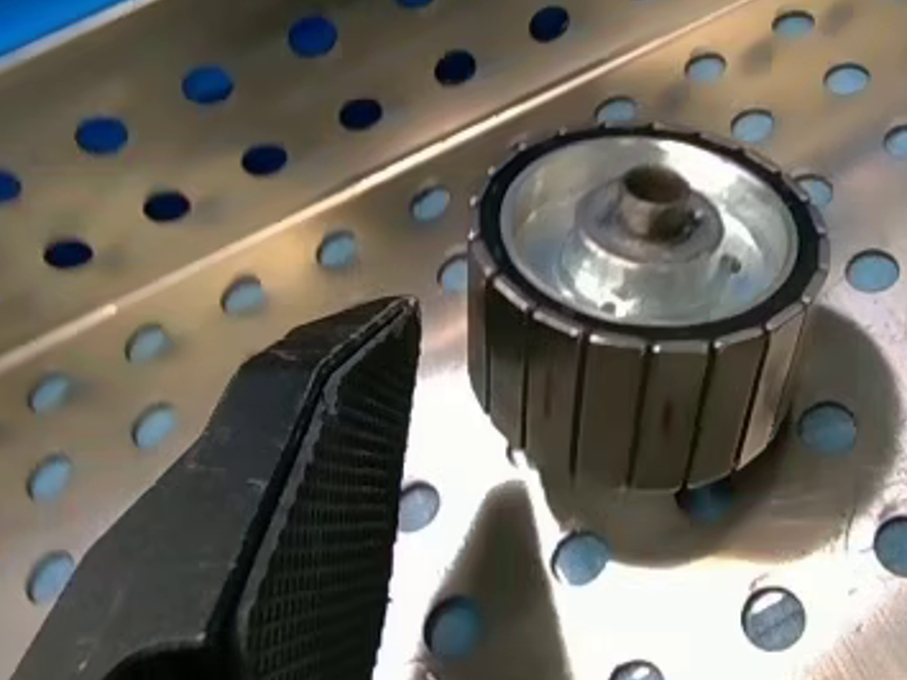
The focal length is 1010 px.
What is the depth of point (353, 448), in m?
0.083
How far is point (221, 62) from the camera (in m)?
0.137
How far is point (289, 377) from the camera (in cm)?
8.0
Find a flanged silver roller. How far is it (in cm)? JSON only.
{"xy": [650, 262], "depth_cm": 11.1}
